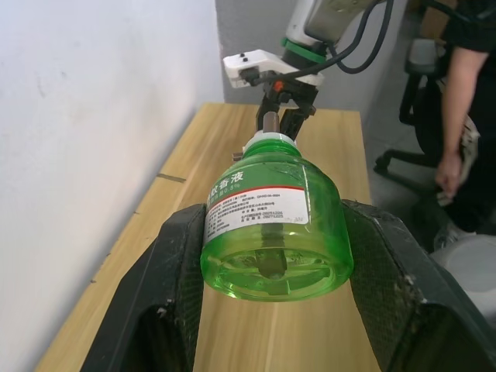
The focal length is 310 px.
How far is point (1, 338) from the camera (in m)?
0.250
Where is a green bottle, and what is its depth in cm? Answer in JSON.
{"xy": [276, 236], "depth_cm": 6.9}
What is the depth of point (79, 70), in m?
0.327
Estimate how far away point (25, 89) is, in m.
0.263
